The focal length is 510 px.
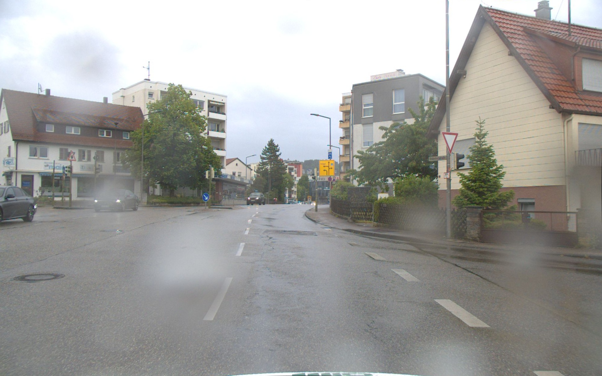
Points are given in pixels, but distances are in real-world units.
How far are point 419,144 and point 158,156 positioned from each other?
40061mm

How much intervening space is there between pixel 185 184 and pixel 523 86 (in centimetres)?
4764

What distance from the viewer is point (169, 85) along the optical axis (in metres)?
62.7

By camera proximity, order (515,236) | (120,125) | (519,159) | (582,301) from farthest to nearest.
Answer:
(120,125)
(519,159)
(515,236)
(582,301)

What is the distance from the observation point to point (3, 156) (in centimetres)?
6156

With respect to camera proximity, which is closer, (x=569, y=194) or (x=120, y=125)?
(x=569, y=194)

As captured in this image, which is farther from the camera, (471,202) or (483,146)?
(483,146)

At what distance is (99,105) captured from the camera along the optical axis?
68.6m

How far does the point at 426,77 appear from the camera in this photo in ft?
159

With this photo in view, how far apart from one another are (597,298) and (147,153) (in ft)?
181

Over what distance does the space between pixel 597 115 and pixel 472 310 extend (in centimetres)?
1508

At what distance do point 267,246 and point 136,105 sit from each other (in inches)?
2597

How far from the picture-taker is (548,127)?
61.9 feet

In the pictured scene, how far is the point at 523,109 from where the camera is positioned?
65.6ft

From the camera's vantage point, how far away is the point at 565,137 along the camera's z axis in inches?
719

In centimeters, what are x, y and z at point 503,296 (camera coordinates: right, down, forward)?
(296, 159, 760)

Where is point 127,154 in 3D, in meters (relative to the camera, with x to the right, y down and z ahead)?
(-22.18, -3.67, 62.91)

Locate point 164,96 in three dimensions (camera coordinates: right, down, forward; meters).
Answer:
(-17.66, -10.46, 63.14)

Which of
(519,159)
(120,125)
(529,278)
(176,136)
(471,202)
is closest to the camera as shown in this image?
(529,278)

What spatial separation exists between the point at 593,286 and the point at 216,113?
246ft

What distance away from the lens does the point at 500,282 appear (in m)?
8.84

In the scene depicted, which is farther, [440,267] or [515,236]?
[515,236]

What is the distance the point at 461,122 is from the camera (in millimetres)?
23299
